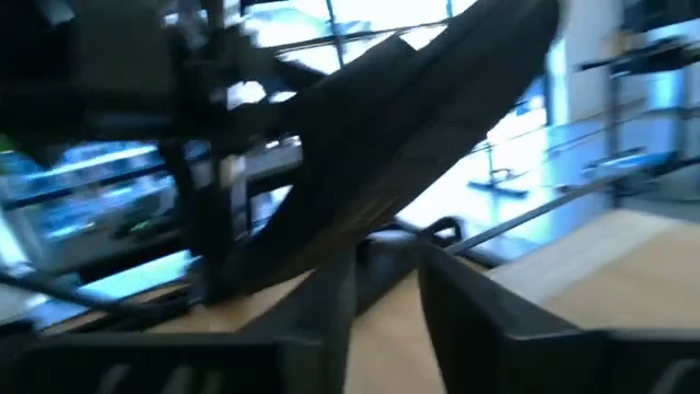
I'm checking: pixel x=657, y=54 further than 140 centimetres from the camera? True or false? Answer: true
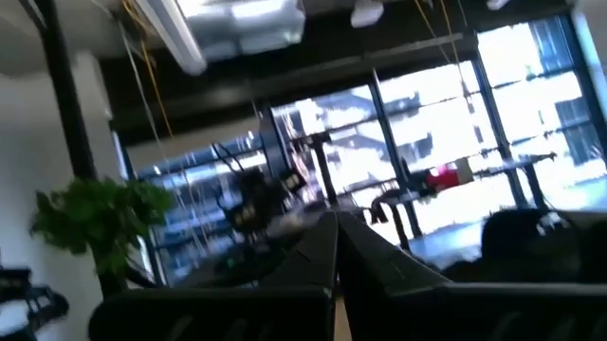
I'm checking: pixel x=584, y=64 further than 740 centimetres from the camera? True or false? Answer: false
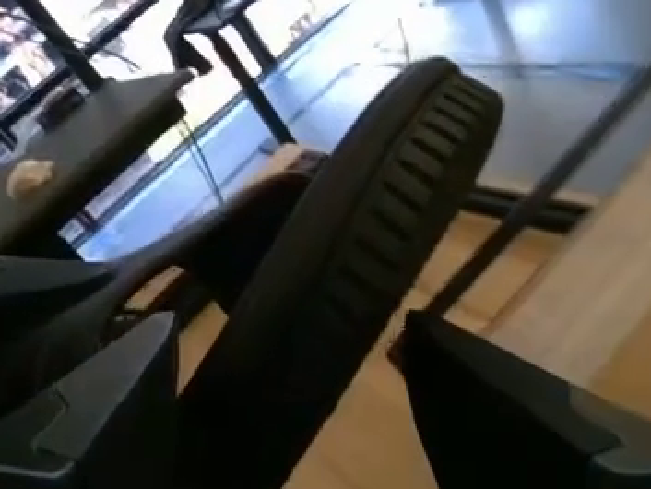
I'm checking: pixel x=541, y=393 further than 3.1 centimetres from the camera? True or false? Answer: true
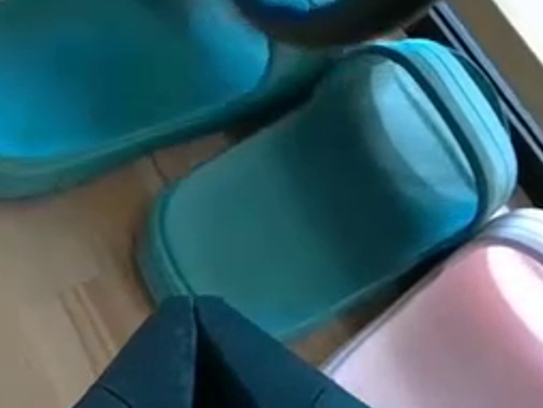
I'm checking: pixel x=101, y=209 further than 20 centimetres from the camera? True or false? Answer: true
